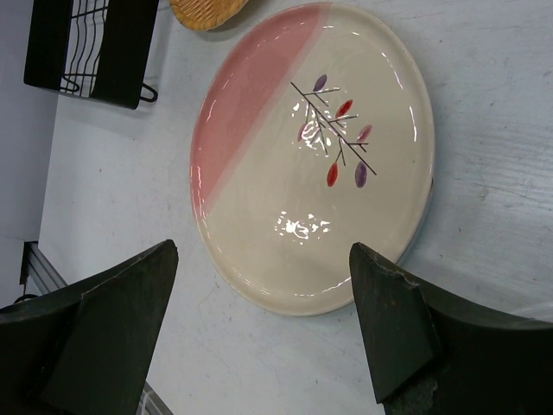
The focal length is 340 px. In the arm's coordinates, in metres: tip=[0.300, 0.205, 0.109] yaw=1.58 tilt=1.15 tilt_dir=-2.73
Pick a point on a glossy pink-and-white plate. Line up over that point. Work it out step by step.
Glossy pink-and-white plate: at (312, 159)
Where the gripper would land: (363, 251)
Offset right in the picture: about -0.023 m
Offset up in the picture: about 0.060 m
Picture right, in the arm's axes = (cos(yaw), sin(yaw)) = (cos(1.58), sin(1.58)) = (-0.009, 1.000)
Picture up, in the arm's axes = (-sin(yaw), cos(yaw)) = (-1.000, -0.009)
Move = offset right * picture right + offset up * picture up = -0.023 * (-0.009, 1.000) + 0.060 * (-1.000, -0.009) = (-0.060, -0.024) m
Target = tip + move = (0.300, 0.205) + (-0.060, -0.024) = (0.240, 0.181) m
Length of the move = sqrt((-0.060)^2 + (-0.024)^2) = 0.065 m
Lined up already (within 0.02 m)? 0.065 >= 0.02, so no
